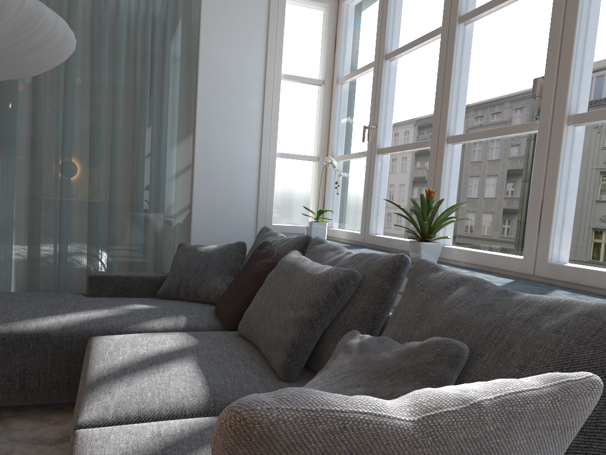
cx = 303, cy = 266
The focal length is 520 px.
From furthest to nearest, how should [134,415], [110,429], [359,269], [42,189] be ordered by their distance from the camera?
1. [42,189]
2. [359,269]
3. [134,415]
4. [110,429]

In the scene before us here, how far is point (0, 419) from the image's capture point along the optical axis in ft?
7.49

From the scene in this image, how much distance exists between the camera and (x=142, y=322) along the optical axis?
2.44 m

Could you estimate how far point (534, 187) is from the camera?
6.23 ft

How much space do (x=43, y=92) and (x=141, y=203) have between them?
846mm

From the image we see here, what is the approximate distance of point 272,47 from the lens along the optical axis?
11.6ft

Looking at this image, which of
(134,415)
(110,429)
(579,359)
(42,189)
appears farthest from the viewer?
(42,189)

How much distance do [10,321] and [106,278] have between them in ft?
2.55

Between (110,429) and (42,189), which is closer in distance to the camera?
(110,429)

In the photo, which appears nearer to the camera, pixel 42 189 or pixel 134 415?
pixel 134 415

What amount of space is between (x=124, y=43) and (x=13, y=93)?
71cm

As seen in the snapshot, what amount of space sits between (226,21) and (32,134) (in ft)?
4.61

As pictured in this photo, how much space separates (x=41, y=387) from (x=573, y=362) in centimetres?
209

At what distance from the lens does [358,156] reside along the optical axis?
330cm

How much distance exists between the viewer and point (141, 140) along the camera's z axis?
3.33m

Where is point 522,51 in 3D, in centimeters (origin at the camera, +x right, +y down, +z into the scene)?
(986, -969, 2354)

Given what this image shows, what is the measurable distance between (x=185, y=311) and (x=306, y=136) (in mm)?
29420

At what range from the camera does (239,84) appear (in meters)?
3.49

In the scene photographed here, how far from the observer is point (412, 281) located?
1.53 m

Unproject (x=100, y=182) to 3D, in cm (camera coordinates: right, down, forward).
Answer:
(-127, -53, 328)

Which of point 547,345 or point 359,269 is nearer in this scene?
point 547,345

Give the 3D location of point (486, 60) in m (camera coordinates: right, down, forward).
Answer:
(8.56, -9.62, 24.37)

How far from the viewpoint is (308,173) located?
31.4 metres
